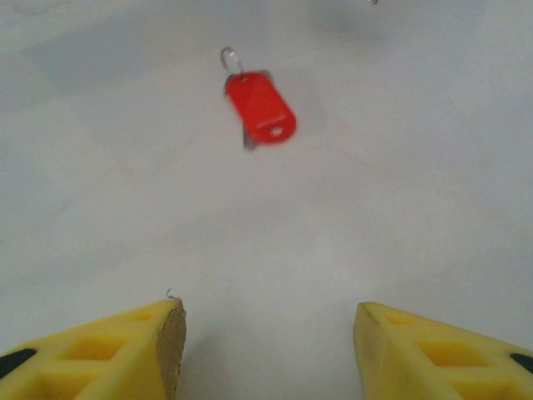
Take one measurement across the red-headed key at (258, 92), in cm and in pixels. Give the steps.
Actual size ≈ 2.1 cm
Opposite edges: (231, 102), (274, 87)
Apparent size = sqrt((274 - 231)^2 + (102 - 87)^2) = 46 px
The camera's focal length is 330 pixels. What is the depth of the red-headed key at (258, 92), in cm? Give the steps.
Depth = focal length * actual size / apparent size = 330 * 2.1 / 46 = 15.1 cm
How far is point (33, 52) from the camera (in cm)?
22.1
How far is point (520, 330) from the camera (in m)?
0.089
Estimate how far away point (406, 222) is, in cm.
11.2
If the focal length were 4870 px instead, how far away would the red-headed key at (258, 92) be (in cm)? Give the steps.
Depth = focal length * actual size / apparent size = 4870 * 2.1 / 46 = 222.3 cm
